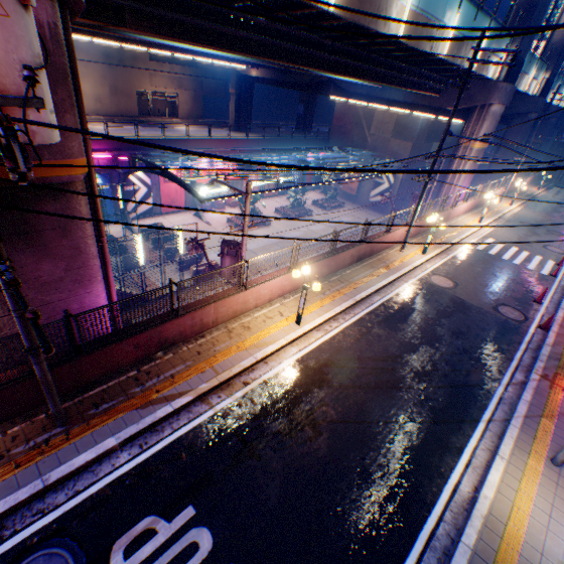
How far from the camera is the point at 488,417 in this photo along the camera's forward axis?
9.39m

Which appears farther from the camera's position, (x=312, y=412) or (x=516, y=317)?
(x=516, y=317)

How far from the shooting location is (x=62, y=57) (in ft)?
21.0

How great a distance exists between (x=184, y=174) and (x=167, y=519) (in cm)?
3172

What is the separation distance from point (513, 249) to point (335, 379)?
19.4m

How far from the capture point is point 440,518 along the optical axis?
22.5 ft

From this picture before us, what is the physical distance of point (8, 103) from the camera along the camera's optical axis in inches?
124

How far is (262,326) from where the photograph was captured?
11.2 m

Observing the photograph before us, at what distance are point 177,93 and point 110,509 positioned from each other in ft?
181

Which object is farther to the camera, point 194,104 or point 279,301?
point 194,104

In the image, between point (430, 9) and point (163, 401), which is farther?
point (430, 9)

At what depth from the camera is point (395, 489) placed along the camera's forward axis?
7229 mm

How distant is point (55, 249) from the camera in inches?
306

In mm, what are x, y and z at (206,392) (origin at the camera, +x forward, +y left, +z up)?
(8648, 2037, -3003)

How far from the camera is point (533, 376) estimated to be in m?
10.9

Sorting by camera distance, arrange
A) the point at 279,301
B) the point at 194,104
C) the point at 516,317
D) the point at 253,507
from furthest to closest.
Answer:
the point at 194,104, the point at 516,317, the point at 279,301, the point at 253,507

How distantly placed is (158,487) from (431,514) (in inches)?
232

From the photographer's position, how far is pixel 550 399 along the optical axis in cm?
1008

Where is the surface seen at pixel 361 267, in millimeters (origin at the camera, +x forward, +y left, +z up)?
(16077, -3930, 699)

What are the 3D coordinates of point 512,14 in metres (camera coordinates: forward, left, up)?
(22.83, -15.89, 18.43)

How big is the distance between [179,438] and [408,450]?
572 cm

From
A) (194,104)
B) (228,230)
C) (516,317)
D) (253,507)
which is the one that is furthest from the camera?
(194,104)

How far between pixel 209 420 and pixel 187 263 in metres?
18.1
